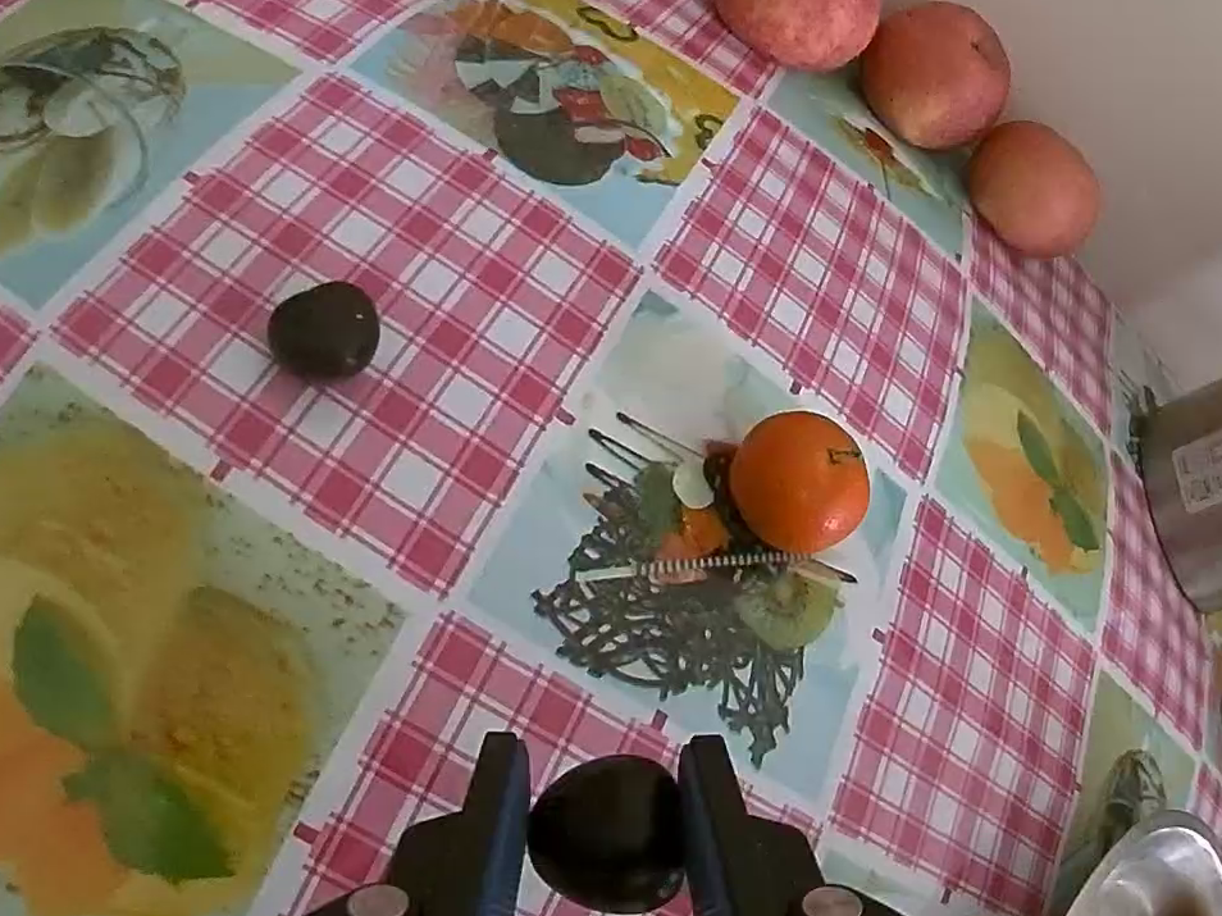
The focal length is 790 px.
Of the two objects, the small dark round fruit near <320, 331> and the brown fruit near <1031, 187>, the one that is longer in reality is the brown fruit.
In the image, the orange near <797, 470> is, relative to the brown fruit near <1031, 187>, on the left.
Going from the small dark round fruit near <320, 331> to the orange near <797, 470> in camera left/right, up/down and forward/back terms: 5 inches right, 1 inch down and 1 inch forward.
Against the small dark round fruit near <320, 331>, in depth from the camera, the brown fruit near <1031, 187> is farther.
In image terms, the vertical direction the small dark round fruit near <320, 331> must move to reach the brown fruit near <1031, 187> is up.
